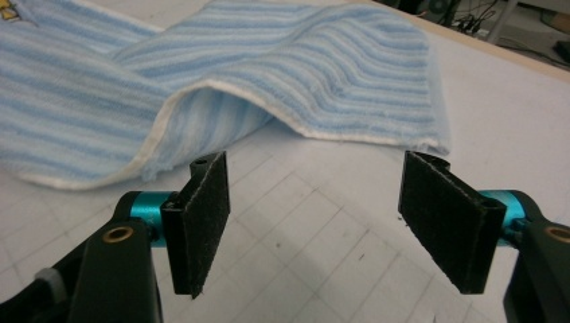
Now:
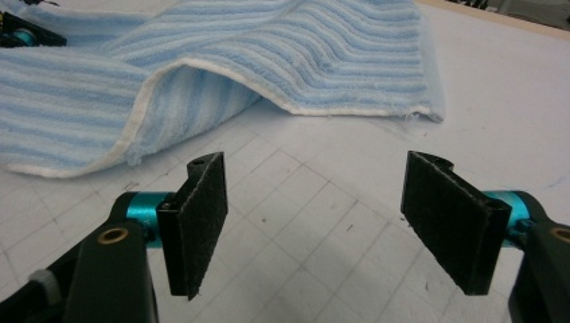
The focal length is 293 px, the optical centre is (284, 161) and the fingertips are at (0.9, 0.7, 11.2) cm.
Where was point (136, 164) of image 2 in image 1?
[150, 180]
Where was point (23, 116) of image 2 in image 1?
[30, 117]
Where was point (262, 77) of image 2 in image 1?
[282, 102]
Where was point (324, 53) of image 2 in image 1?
[338, 78]
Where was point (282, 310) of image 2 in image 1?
out of view
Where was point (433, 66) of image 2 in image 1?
[440, 98]
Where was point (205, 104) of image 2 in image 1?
[221, 123]
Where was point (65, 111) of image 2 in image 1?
[74, 114]
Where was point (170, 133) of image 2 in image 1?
[186, 151]
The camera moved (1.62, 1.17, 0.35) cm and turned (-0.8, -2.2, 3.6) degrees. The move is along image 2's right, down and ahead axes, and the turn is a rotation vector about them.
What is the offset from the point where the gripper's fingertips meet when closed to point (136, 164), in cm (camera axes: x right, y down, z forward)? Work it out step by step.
Same point in image 1: (150, 180)
Lens distortion: small
Without the rotation = (150, 180) rotated by (0.8, 2.2, -3.6) degrees = (165, 183)
Shift in x = 165 − 136 = 29 px
Pixels from centre = 165 − 284 = -119 px
Depth = (focal length × move right − pixels from centre × move ahead) / shift = (293 × 1.62 − (-119) × 0.35) / 29 = (474.66 − (-41.65)) / 29 = 516.31 / 29 = 17.8 cm
Right of the camera = (x − centre x) × depth / focal length = (136 − 284) × 17.8 / 293 = -9.0 cm
Down from the camera = (y − centre y) × depth / focal length = (164 − 161) × 17.8 / 293 = 0.2 cm
From the fingertips = (right, down, depth) − fingertips = (-9.0, 0.2, 17.8) − (0.9, 0.7, 11.2) = (-9.9, -0.5, 6.6) cm
If I closed now, would that point be between the fingertips? no
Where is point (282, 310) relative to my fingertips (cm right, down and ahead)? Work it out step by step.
Same point in image 1: out of view, so can't triangulate
Estimated depth ≈ 12.6 cm
Right of the camera = (x − centre x) × depth / focal length = (282 − 284) × 12.6 / 293 = -0.1 cm
Down from the camera = (y − centre y) × depth / focal length = (310 − 161) × 12.6 / 293 = 6.4 cm
From the fingertips = (right, down, depth) − fingertips = (-0.1, 6.4, 12.6) − (0.9, 0.7, 11.2) = (-1.0, 5.7, 1.4) cm
If I closed now, would that point be between the fingertips? no
